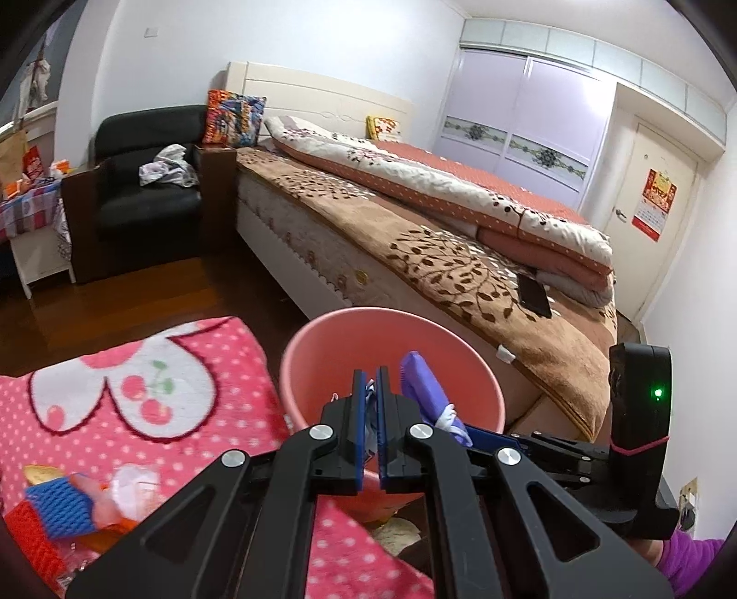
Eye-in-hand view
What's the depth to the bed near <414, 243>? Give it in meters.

Approximately 0.615 metres

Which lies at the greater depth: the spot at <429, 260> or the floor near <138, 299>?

The floor near <138, 299>

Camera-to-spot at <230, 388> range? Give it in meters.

Approximately 0.233 metres

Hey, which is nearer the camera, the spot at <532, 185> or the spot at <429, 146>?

The spot at <532, 185>

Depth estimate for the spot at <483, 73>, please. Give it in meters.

Approximately 2.094 metres

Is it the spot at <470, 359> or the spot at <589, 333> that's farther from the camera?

The spot at <589, 333>

